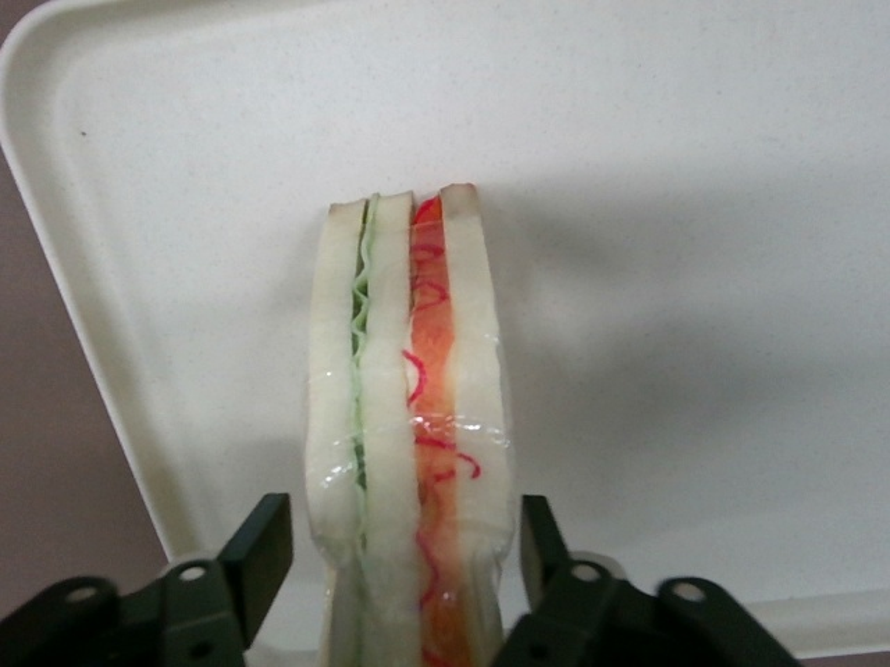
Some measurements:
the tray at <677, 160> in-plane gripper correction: Right: 8.3cm / up: 10.6cm.
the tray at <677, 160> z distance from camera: 16.7cm.
